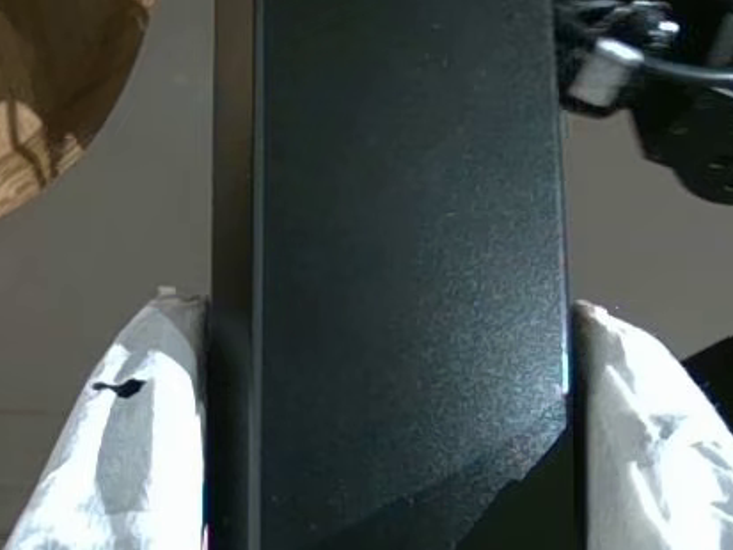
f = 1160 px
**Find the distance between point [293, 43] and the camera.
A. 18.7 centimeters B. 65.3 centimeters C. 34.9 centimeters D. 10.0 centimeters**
D. 10.0 centimeters

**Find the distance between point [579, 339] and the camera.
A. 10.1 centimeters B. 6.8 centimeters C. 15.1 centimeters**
A. 10.1 centimeters

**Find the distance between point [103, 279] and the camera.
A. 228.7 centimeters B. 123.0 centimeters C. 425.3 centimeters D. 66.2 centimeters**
B. 123.0 centimeters

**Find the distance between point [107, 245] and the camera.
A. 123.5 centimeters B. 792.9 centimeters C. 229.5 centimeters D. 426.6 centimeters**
A. 123.5 centimeters

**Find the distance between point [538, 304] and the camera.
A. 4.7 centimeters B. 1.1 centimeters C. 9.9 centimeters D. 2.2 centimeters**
C. 9.9 centimeters

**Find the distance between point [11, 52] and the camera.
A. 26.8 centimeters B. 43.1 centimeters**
B. 43.1 centimeters

